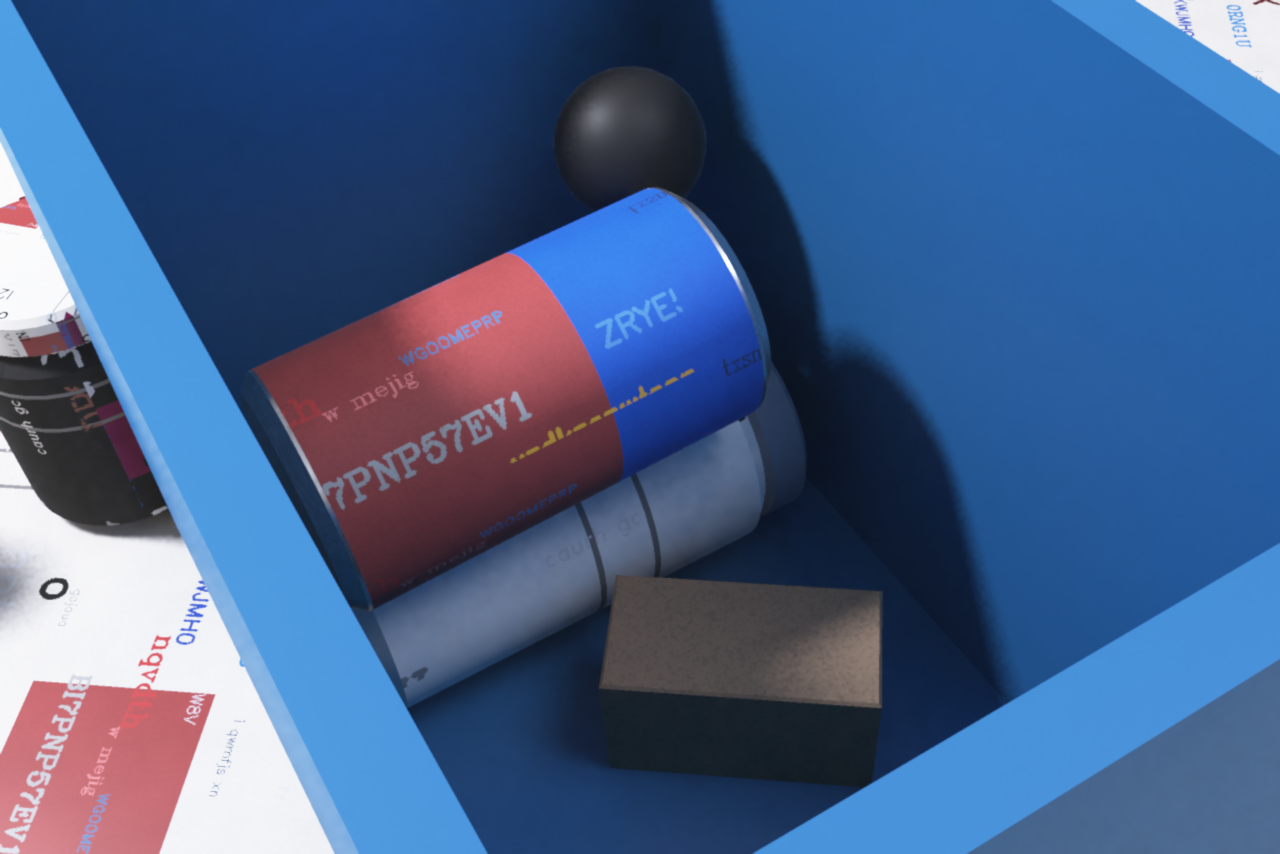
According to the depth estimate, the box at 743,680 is thirty-nine centimetres from the camera.
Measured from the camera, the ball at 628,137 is forty centimetres away.
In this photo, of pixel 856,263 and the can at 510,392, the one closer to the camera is the can at 510,392.
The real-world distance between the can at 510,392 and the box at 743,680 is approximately ten centimetres.
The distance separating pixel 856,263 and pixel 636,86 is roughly eight centimetres.
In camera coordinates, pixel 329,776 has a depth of nineteen centimetres.
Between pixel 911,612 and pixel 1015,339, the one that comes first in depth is pixel 1015,339.
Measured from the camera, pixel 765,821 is forty-one centimetres away.
